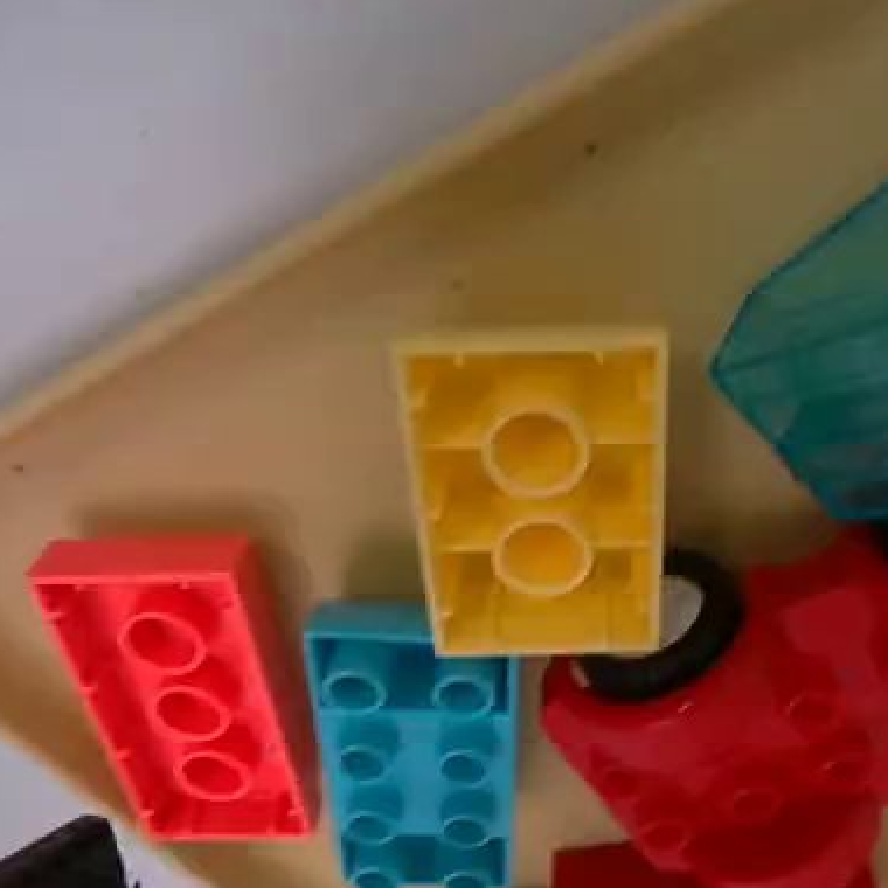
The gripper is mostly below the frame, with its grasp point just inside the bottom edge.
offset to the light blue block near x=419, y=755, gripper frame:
Move 2.5 cm left, 2.8 cm down and 4.9 cm forward.
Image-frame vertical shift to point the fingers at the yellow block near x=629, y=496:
Up.
